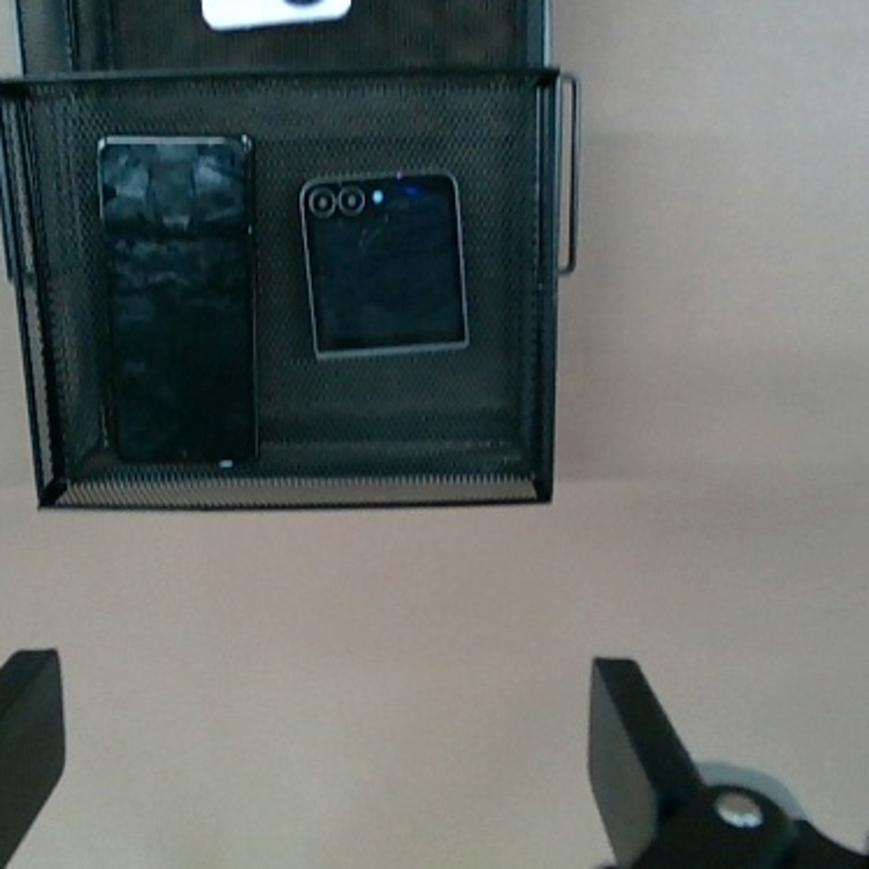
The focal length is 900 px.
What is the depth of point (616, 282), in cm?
55.5
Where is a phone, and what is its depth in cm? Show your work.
Pixel: (173, 191)
Edge pixels: (174, 139), (181, 462)
Apparent size = sqrt((181 - 174)^2 + (462 - 139)^2) = 323 px
Physical size: about 15.3 cm
Depth = focal length * physical size / apparent size = 900 * 15.3 / 323 = 42.6 cm
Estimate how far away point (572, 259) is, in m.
0.536
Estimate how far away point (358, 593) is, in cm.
59.8
